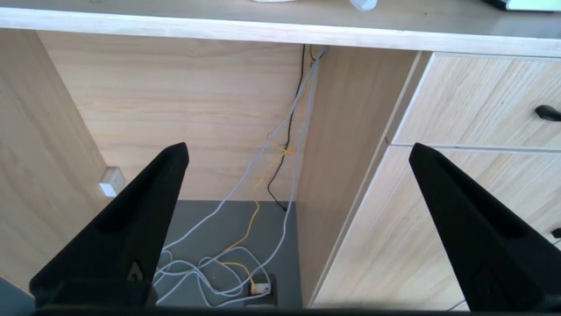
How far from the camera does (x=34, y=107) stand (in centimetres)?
76.1

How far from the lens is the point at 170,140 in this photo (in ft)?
3.39

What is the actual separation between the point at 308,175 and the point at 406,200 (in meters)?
0.51

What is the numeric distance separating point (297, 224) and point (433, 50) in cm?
99.2

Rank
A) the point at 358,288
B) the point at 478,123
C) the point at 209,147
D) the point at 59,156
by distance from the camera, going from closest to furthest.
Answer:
the point at 478,123 → the point at 358,288 → the point at 59,156 → the point at 209,147

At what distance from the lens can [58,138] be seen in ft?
2.78

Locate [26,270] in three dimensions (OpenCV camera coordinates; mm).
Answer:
(-676, 269, 772)

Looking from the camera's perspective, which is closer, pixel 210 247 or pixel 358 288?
pixel 358 288

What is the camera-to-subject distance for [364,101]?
0.46 metres

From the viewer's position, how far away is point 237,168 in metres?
1.14

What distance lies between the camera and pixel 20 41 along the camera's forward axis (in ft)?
2.35

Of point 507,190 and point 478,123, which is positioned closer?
point 478,123

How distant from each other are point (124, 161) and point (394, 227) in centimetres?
99.0

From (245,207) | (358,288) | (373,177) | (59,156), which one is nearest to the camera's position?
(373,177)

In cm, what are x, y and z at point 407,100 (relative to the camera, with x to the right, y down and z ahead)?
(13.4, -7.2, 32.2)

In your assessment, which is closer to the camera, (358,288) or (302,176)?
(358,288)

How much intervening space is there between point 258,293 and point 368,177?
79.3 centimetres

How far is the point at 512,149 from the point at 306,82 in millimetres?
567

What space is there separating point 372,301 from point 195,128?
757 mm

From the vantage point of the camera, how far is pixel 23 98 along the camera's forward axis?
0.73 m

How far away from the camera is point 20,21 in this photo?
232mm

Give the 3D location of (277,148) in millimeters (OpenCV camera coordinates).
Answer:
(-24, -64, 1062)

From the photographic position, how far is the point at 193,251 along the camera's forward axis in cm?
113.3
